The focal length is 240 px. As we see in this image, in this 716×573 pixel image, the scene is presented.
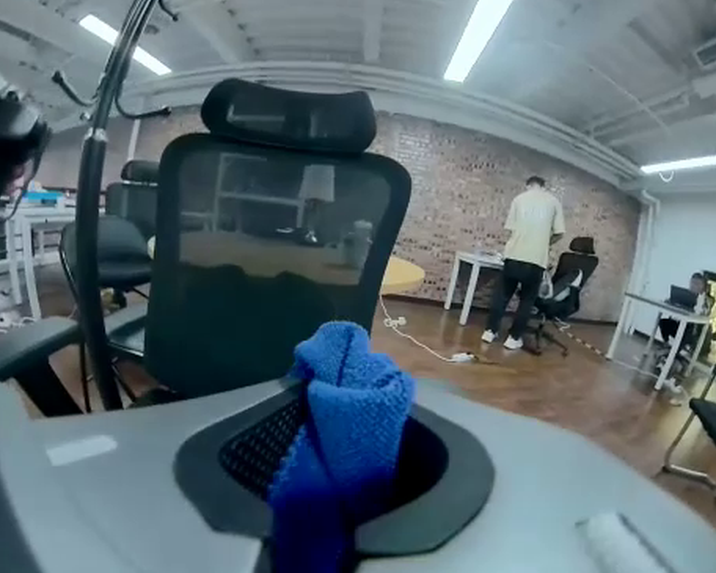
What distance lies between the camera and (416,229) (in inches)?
110.52

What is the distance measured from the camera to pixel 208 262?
0.390 metres

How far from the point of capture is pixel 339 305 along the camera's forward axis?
17.40 inches

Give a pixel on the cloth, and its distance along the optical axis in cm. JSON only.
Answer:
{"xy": [344, 427], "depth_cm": 7.7}

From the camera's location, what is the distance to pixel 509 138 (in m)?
2.473

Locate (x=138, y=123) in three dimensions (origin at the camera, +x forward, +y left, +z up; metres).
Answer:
(2.285, 3.455, 2.507)

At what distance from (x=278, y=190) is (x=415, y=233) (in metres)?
2.600

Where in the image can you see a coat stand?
(91, 193)

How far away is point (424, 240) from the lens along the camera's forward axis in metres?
2.837

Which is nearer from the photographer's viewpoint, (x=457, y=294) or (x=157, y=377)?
(x=157, y=377)

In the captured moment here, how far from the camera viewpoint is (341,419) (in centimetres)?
7.7

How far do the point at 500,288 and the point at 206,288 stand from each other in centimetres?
244.0

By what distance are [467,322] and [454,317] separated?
0.501ft

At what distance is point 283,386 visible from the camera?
0.289 ft

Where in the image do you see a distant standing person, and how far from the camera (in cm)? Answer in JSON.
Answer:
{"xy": [528, 256], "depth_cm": 188.5}

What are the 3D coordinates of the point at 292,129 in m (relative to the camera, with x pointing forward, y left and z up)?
(0.396, 0.128, 0.311)

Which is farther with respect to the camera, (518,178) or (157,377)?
(518,178)

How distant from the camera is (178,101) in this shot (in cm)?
225.4

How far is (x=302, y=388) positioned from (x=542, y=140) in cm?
404.6
